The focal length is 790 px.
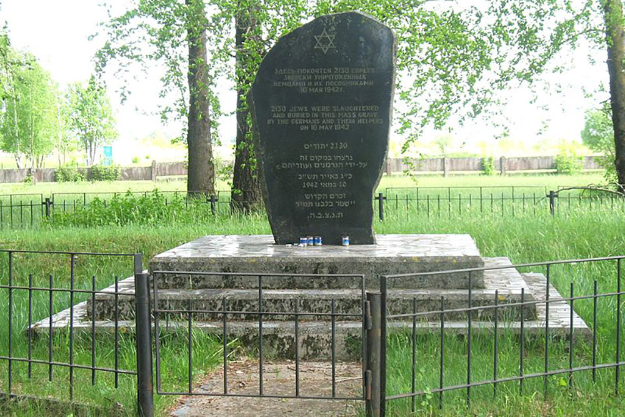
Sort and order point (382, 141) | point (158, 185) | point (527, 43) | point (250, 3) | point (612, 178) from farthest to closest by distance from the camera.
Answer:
point (158, 185)
point (612, 178)
point (527, 43)
point (250, 3)
point (382, 141)

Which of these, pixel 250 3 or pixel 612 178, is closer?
pixel 250 3

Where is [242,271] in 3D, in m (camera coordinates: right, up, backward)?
(-0.64, -0.57, -7.13)

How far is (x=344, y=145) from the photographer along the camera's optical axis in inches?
318

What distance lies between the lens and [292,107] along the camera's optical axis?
8.11 m

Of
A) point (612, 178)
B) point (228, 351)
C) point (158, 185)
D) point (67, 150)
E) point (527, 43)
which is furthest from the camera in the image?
point (67, 150)

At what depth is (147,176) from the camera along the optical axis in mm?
44156

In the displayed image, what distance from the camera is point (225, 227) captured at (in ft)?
40.6

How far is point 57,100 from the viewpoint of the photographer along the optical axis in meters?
55.1

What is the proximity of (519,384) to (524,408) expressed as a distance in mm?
289

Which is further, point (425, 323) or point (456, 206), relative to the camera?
point (456, 206)

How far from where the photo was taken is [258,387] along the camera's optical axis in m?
5.58

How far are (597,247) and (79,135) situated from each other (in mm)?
58919

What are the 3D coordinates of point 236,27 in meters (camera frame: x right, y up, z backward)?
(-1.38, 3.29, -14.38)

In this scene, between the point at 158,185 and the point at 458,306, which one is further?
the point at 158,185

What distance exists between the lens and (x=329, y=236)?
8234mm

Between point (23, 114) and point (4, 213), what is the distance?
30.9 metres

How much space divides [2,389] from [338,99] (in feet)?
14.1

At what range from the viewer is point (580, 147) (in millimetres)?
59000

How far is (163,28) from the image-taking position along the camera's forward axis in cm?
1340

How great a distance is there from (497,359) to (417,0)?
9.27m

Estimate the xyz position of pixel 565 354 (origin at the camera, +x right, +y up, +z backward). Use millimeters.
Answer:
(1919, -1105, -5992)

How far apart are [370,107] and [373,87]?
0.21 meters
